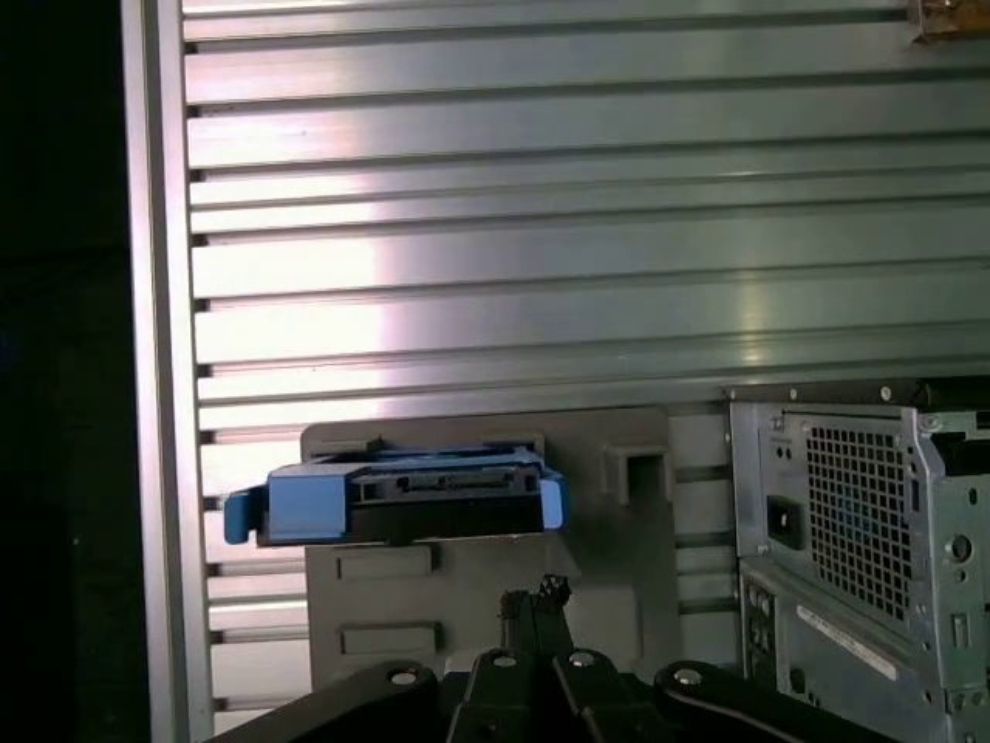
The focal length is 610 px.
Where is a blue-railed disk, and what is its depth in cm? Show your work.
Pixel: (410, 499)
Opposite edges: (227, 500), (565, 489)
Apparent span = √((565 - 227)² + (500 - 489)²) = 338 px
Physical span ≈ 11.2 cm
Depth = focal length · physical span / apparent span = 610 · 11.2 / 338 = 20.2 cm
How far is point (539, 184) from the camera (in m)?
0.372
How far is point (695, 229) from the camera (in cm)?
37.3
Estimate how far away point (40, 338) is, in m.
1.158
